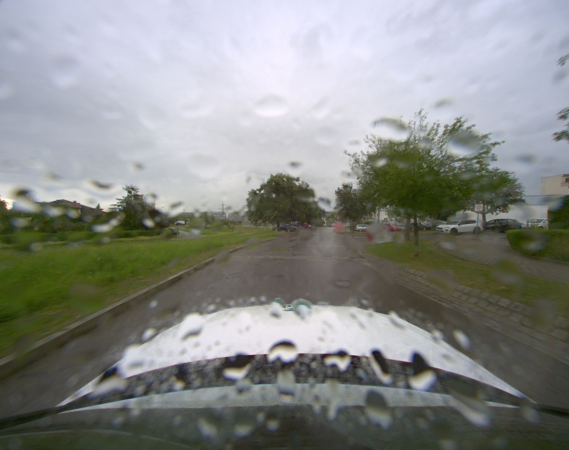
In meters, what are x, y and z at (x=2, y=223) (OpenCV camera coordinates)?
(-56.26, -0.11, 41.80)

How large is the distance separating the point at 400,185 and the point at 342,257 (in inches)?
171

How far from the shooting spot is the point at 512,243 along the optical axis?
10860mm

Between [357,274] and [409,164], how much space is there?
4.11m

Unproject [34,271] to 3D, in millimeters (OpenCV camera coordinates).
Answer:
(-6453, 1179, 5399)

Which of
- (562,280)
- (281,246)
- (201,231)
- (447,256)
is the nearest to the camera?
(562,280)

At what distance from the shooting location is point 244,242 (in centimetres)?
1595

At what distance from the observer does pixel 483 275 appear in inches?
204

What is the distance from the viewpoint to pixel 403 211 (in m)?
8.41

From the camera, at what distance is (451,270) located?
19.1 ft

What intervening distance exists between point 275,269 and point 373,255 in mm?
4561

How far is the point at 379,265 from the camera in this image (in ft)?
26.8

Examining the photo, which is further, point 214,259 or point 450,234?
point 450,234

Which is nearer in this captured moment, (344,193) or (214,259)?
(214,259)

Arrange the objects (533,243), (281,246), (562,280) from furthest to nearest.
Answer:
(281,246) > (533,243) > (562,280)

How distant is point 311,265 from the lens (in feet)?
26.3

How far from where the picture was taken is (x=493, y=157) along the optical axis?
5.60 meters

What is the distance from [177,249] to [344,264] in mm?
7799

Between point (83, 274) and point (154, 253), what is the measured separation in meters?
2.41

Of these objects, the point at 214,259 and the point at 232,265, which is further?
the point at 214,259

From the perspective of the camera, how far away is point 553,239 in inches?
311

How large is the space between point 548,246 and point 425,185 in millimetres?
6140

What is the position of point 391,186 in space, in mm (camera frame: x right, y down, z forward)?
(3436, -1235, 7116)
